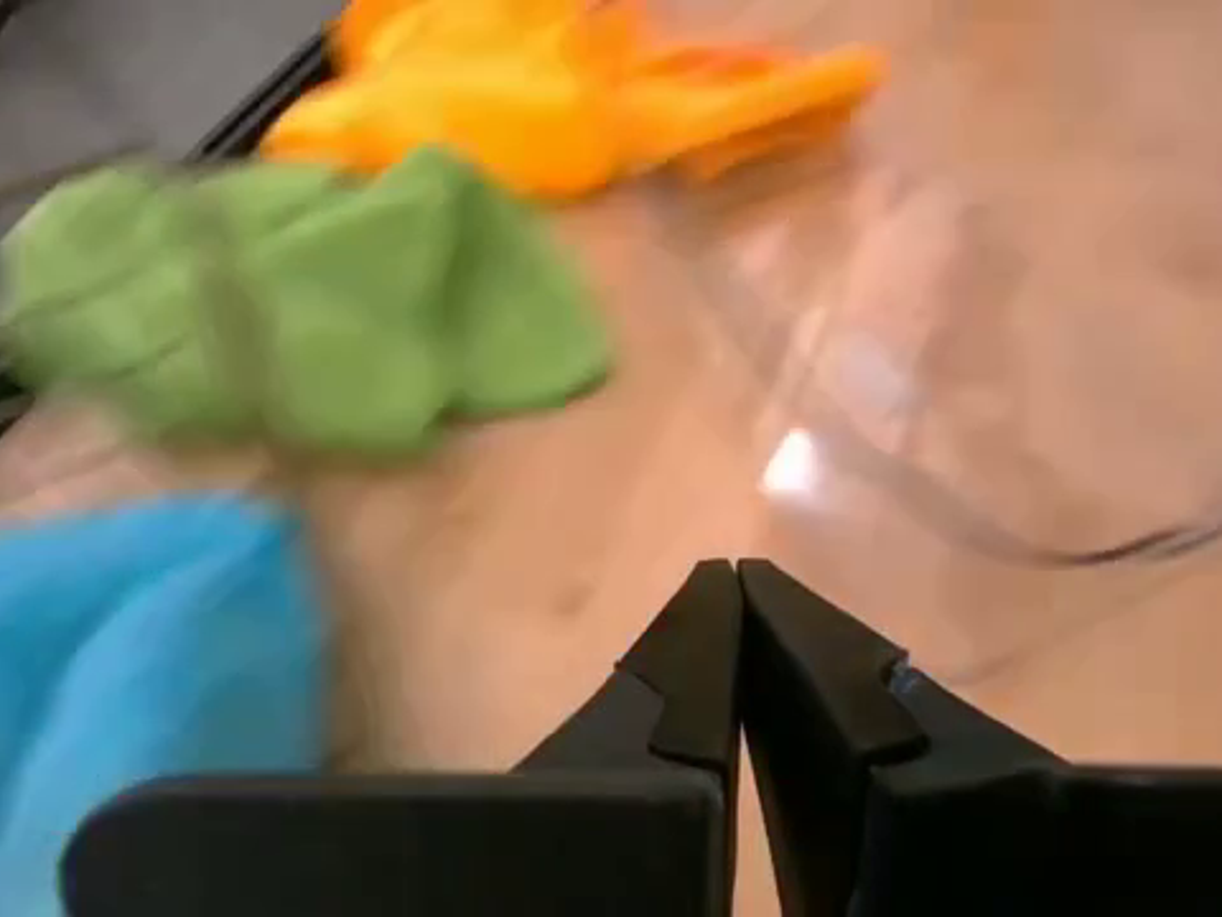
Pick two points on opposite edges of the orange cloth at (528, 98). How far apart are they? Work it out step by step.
Real size ≈ 28.0 cm
Edge pixels: (304, 98), (864, 98)
Size in pixels = 864 − 304 = 560 px
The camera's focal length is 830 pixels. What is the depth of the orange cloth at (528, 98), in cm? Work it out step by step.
Distance = focal length × real size / size in pixels = 830 × 28.0 / 560 = 41.5 cm
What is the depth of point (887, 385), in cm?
32.7
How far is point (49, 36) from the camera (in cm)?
229.1
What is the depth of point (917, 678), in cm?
7.2
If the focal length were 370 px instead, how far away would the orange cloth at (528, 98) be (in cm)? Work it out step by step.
Distance = focal length × real size / size in pixels = 370 × 28.0 / 560 = 18.5 cm
